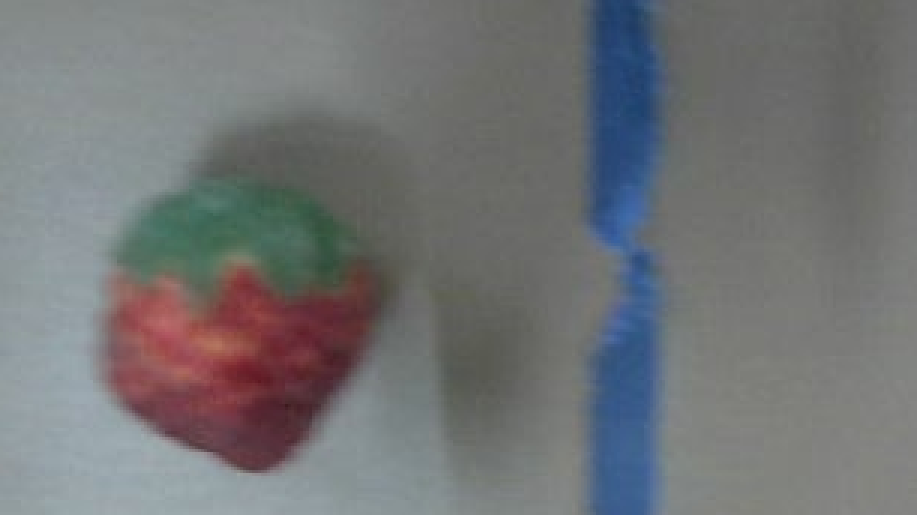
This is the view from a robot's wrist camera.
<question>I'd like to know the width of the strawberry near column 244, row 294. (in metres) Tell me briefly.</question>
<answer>For the strawberry near column 244, row 294, the width is 0.031 m.</answer>
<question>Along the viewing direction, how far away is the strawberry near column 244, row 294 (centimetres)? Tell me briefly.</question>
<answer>Looking through the camera, the strawberry near column 244, row 294 is about 15.6 cm away.</answer>
